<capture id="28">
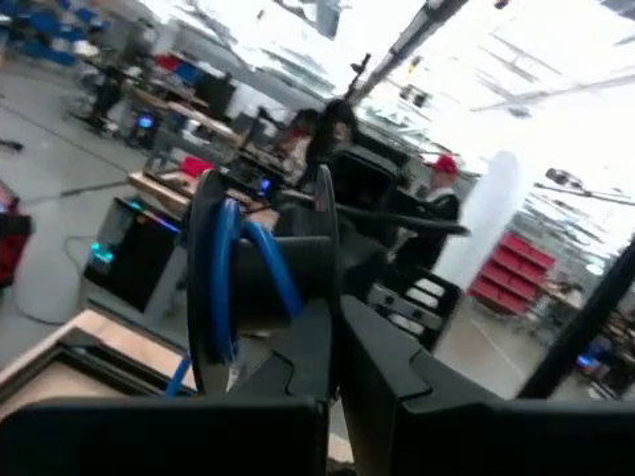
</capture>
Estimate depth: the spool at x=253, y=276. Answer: 11.2 cm.
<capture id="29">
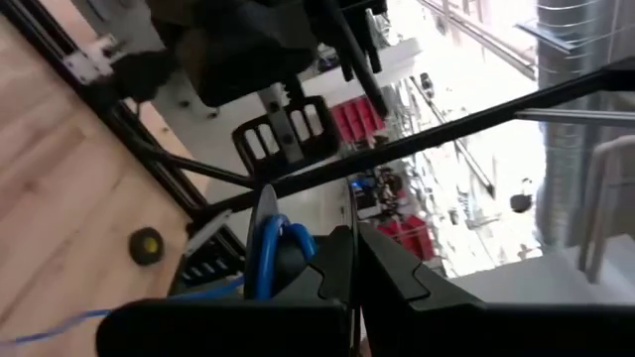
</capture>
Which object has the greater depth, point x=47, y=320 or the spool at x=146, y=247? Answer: The spool at x=146, y=247.
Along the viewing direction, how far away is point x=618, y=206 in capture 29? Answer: 231.1 cm.
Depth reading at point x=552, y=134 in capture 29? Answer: 279.8 cm.
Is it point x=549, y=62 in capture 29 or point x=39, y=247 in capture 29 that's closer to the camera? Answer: Point x=39, y=247 in capture 29.
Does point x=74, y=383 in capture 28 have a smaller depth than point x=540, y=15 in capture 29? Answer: Yes.
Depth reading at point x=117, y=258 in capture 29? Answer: 59.3 cm.
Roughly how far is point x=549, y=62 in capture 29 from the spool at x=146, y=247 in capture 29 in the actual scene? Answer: 299.6 cm.
